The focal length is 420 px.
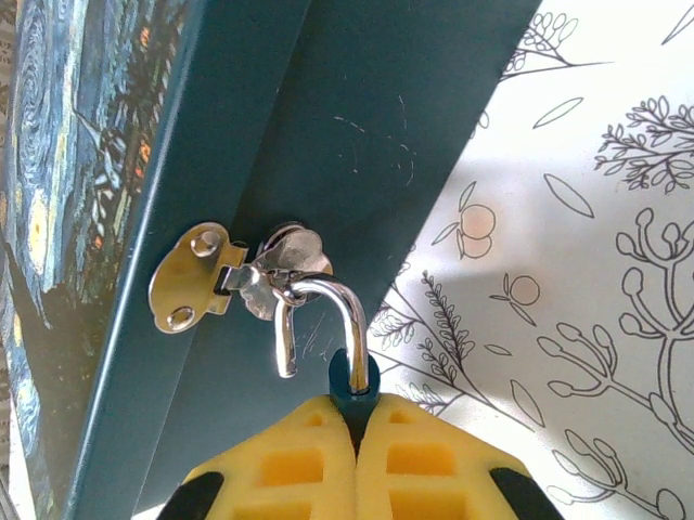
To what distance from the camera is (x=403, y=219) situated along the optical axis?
10.8cm

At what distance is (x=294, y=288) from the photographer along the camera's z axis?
80mm

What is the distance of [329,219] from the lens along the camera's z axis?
0.090 meters

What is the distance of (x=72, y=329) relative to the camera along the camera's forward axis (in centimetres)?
8.6

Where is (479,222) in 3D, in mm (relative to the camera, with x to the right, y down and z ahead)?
(32, -9, 105)

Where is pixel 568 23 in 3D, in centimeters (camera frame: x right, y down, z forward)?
(4.8, -5.2, 9.1)

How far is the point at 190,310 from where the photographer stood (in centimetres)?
7.3

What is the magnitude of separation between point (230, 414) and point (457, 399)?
5.7 centimetres

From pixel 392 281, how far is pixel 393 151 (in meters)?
0.042

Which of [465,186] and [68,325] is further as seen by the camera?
[465,186]

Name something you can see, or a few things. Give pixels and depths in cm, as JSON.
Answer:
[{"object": "brassy hasp", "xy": [190, 280], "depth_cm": 7.0}, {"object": "dark teal box", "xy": [358, 109], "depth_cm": 8.0}]

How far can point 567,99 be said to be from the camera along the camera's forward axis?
0.091m

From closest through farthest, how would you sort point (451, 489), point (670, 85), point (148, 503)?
point (451, 489)
point (670, 85)
point (148, 503)

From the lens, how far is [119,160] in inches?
2.73

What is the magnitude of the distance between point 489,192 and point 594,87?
30 millimetres

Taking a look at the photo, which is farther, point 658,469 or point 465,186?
point 465,186

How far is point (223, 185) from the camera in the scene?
65mm
